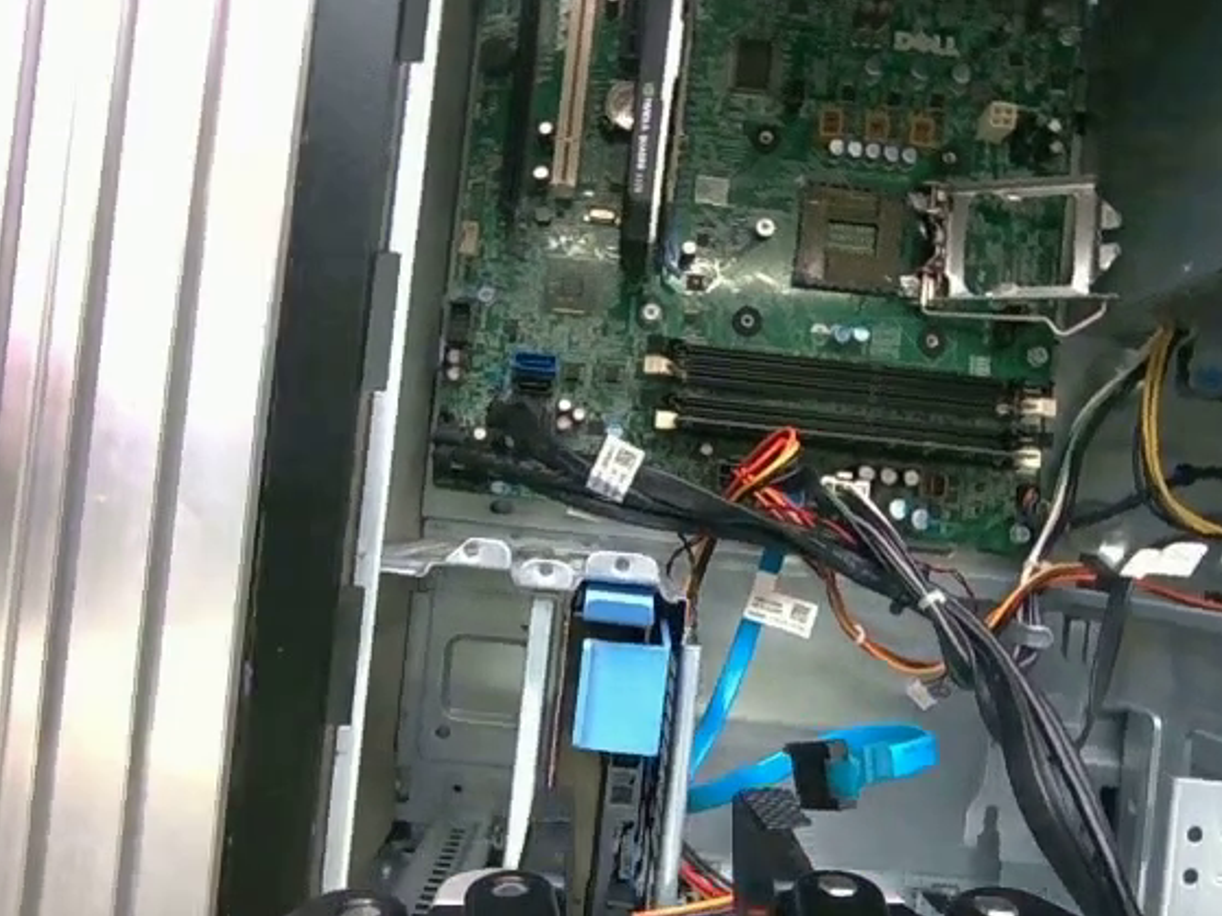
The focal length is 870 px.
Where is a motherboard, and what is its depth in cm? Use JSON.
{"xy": [726, 156], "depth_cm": 35.0}
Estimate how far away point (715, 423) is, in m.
0.332
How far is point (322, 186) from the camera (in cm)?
19.1
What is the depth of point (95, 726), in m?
0.366
